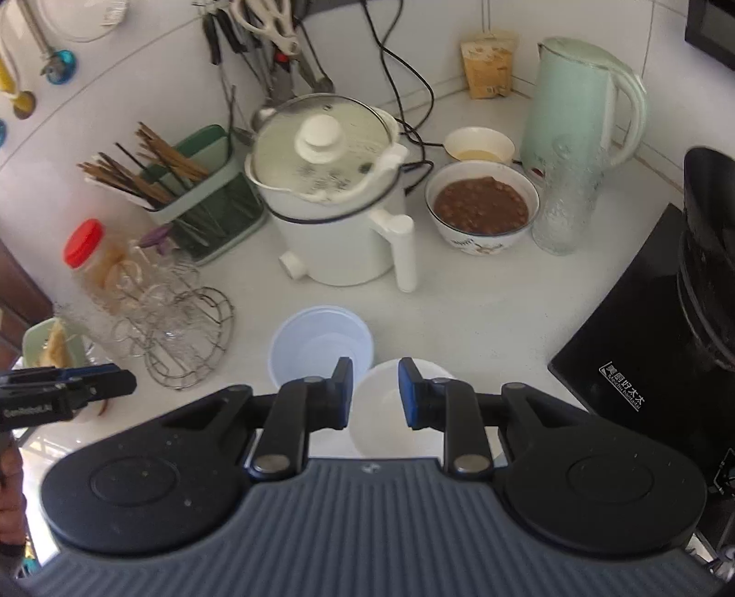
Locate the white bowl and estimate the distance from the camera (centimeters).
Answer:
(391, 422), 34.5 centimeters

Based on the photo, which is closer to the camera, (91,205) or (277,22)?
(277,22)

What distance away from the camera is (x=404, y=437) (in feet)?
1.091

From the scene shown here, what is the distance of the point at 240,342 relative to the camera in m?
0.429

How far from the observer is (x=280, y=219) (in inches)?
14.15

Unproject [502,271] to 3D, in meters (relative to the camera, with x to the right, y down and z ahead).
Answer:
(0.173, -0.017, 0.431)

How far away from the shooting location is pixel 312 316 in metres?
0.392

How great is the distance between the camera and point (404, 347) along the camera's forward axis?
15.47 inches

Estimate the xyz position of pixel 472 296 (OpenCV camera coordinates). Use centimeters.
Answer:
(12.5, 1.6, 41.6)

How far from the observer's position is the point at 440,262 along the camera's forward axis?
45.4 cm

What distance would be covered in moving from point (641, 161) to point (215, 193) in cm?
82.1

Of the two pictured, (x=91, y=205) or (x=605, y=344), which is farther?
(x=91, y=205)

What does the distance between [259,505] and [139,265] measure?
453 millimetres

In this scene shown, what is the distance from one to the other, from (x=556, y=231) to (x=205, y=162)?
51.1 cm

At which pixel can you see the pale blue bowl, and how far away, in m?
[319,346], 0.410 m

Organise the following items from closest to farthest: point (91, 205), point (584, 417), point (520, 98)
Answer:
point (584, 417)
point (91, 205)
point (520, 98)

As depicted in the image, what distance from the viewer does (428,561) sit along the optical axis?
0.113 ft

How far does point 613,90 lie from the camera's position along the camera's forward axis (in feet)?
1.074

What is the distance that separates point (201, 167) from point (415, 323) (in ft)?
1.195
